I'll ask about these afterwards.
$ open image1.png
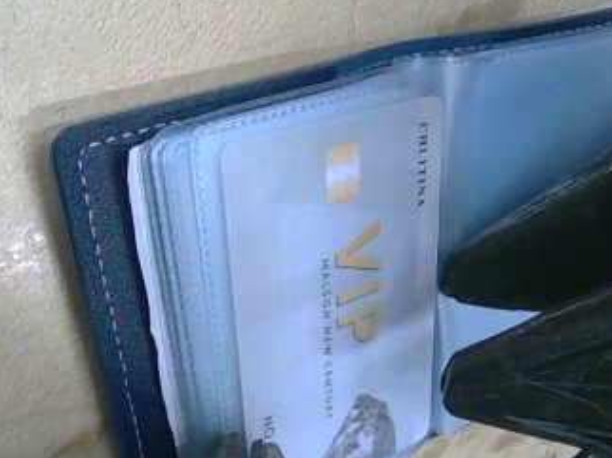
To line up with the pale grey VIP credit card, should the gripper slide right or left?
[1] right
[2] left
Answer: [1] right
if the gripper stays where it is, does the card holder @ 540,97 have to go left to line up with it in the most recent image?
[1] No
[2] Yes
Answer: [2] Yes
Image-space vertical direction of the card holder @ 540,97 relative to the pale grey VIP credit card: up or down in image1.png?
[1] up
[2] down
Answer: [1] up
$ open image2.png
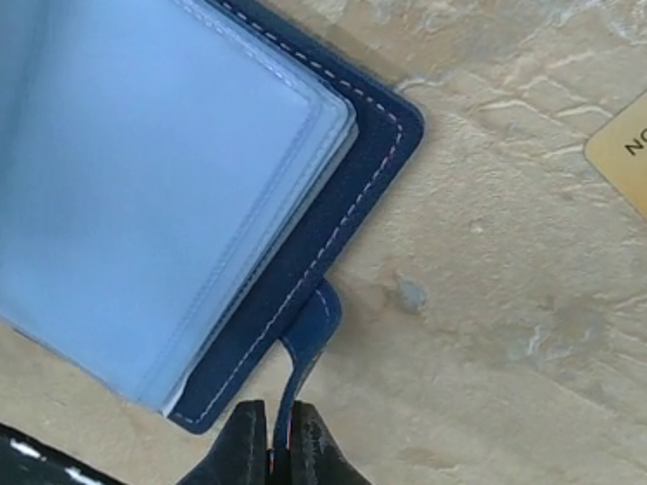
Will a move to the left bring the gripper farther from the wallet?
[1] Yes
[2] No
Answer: [2] No
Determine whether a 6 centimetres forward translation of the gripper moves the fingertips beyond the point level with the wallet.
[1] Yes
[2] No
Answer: [1] Yes
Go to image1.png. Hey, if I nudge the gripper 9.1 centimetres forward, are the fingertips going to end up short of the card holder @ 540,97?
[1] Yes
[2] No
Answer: [2] No
